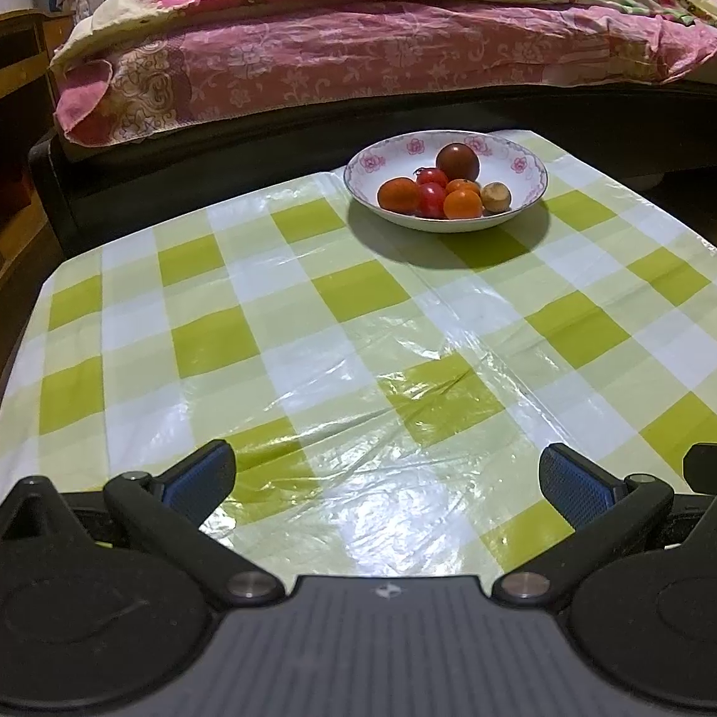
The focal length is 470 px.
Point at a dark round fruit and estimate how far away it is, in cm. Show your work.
Position in the image: (455, 160)
Opposite edges: (435, 160), (479, 162)
Span in the image = sqrt((479 - 435)^2 + (162 - 160)^2) = 44 px
Real span: about 4.1 cm
Distance from the camera = focal length * real span / span in the image = 470 * 4.1 / 44 = 43.8 cm
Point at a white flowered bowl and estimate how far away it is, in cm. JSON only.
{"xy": [528, 177], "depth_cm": 40.7}
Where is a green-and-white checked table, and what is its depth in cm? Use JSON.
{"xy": [321, 341], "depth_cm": 30.4}
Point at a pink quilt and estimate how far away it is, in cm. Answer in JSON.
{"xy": [415, 47], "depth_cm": 44.0}
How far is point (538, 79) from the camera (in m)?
0.498
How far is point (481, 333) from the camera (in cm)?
30.3
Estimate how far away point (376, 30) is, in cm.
42.4
